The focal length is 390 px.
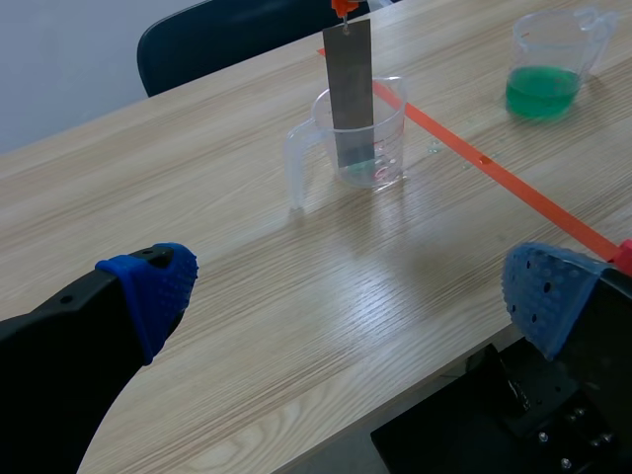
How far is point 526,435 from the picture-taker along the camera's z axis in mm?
446

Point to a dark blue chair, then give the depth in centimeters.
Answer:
(227,30), 66.9 centimeters

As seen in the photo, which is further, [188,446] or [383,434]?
[383,434]

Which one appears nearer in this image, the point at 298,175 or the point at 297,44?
the point at 298,175

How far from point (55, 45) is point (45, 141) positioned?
1.063 ft

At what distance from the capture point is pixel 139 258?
0.304ft

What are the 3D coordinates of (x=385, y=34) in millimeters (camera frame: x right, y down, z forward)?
(111, -355, 649)

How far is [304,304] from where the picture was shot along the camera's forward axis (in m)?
0.34

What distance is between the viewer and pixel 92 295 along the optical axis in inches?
3.02

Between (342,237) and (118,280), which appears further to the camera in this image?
(342,237)

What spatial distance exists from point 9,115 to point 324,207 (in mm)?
654

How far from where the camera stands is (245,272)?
372 mm

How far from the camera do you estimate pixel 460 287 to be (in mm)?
327

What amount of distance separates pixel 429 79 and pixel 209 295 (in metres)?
0.42

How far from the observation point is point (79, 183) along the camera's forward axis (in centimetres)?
50.5

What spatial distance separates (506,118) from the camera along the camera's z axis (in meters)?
0.46

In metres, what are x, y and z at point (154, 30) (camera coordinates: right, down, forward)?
(-0.271, -0.353, 0.631)

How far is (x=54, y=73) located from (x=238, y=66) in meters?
0.42
